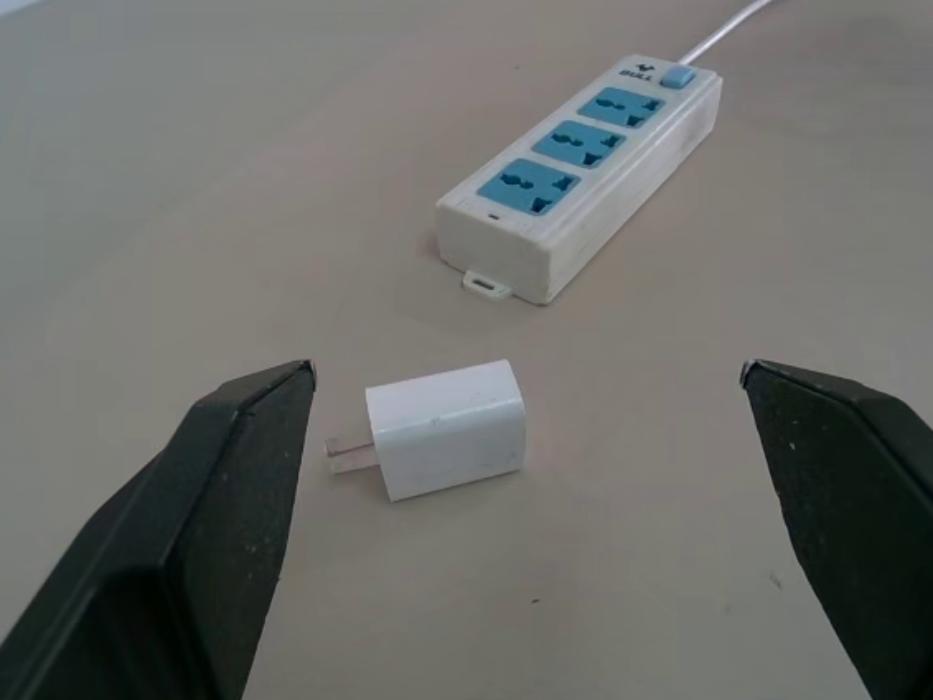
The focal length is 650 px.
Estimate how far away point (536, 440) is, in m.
0.22
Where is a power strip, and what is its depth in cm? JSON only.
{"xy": [582, 180], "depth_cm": 27.4}
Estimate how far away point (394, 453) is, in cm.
18.8
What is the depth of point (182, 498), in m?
0.06
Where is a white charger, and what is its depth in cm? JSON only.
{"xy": [440, 427], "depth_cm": 18.7}
